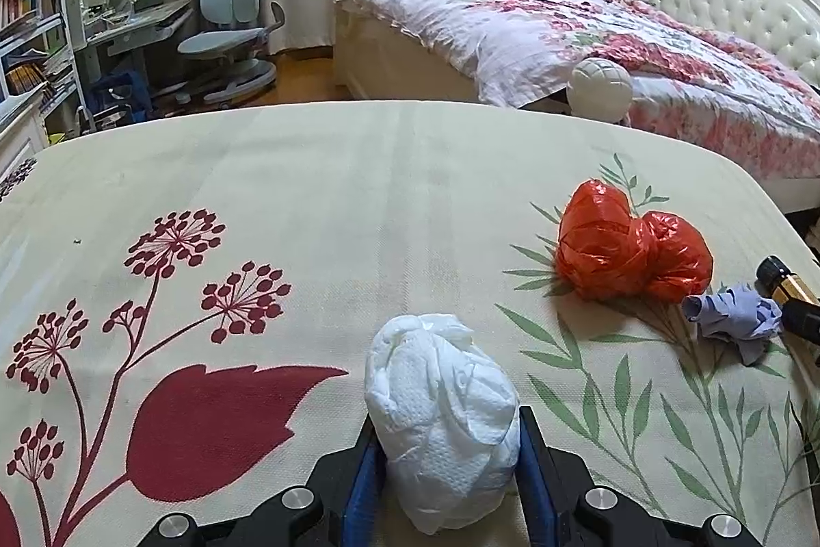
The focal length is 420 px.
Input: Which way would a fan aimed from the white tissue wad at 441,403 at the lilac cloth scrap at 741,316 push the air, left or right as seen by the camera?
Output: Right
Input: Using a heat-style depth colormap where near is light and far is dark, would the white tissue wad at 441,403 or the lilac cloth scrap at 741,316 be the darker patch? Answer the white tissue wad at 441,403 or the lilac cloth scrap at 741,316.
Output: The lilac cloth scrap
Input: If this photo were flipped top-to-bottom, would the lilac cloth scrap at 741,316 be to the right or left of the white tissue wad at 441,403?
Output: Right
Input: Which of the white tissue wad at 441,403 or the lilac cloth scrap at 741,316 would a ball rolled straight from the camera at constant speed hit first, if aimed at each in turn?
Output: The white tissue wad
